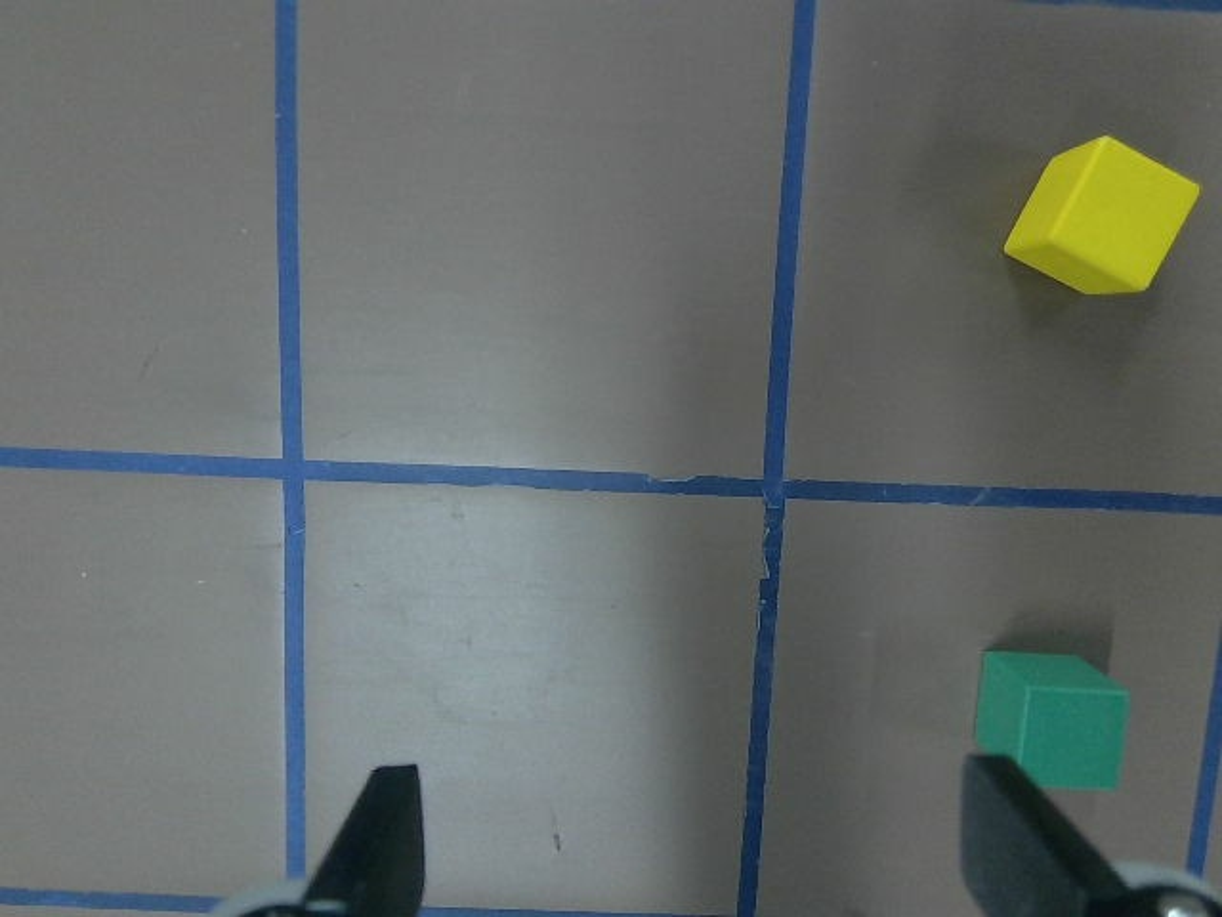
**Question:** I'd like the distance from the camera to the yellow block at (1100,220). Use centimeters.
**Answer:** 38.0 centimeters

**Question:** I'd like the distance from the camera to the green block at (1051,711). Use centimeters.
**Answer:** 41.1 centimeters

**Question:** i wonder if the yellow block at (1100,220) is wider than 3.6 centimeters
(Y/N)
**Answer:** Y

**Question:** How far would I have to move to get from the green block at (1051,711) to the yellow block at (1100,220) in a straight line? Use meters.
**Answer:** 0.222 meters

